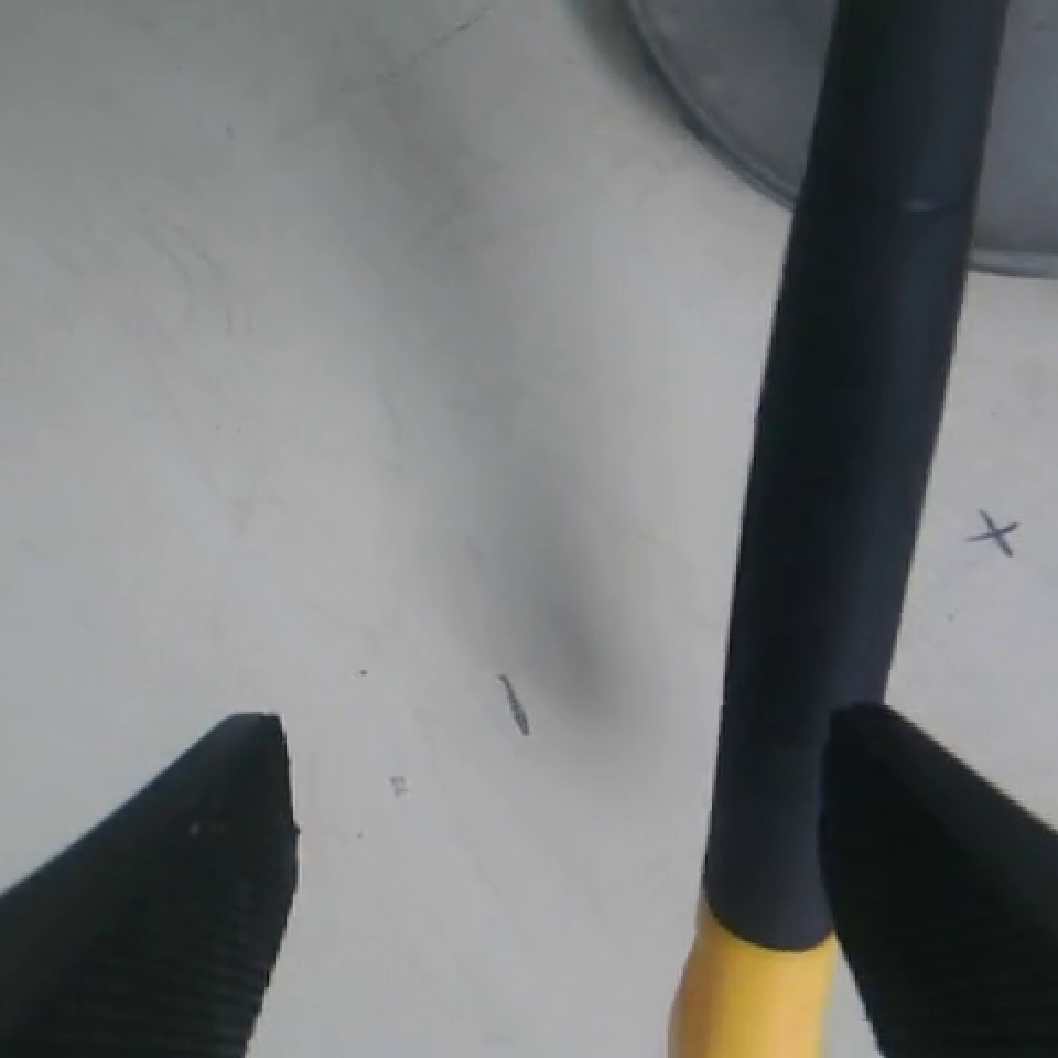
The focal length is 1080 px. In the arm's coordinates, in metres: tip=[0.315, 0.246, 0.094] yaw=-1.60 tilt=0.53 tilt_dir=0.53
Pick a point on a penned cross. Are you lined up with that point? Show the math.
Penned cross: pixel (995, 534)
Where the gripper would land: (700, 701)
Error right in the picture ~ 0.056 m
Error up in the picture ~ 0.035 m
Picture right, in the arm's axes = (cos(yaw), sin(yaw)) = (cos(-1.60), sin(-1.60)) = (-0.029, -1.000)
Picture up, in the arm's axes = (-sin(yaw), cos(yaw)) = (1.000, -0.029)
Move = error right * picture right + error up * picture up = 0.056 * (-0.029, -1.000) + 0.035 * (1.000, -0.029) = (0.033, -0.057) m
New position = tip + move = (0.315, 0.246) + (0.033, -0.057) = (0.348, 0.189) m
Distance to move = sqrt(0.033**2 + (-0.057)**2) = 0.066 m
Lined up (within 0.02 m)? 0.066 >= 0.02, so no
